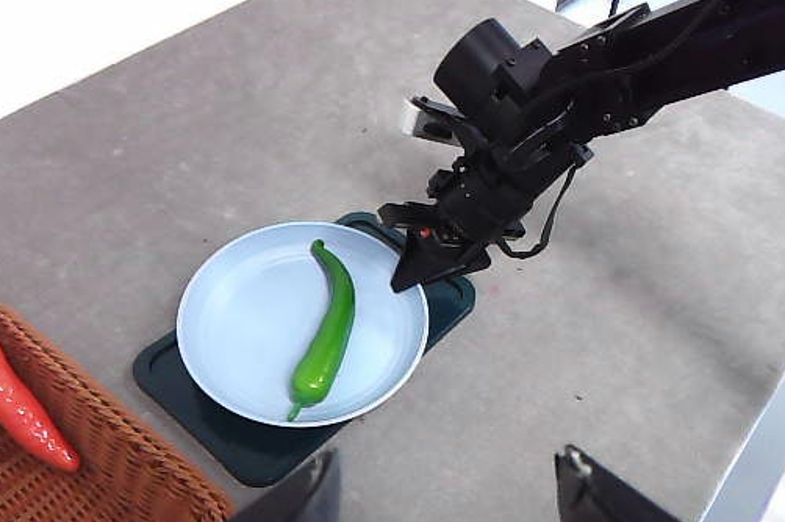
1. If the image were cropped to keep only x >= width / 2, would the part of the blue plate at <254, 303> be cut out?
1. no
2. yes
2. yes
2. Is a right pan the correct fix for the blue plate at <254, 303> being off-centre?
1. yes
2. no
2. no
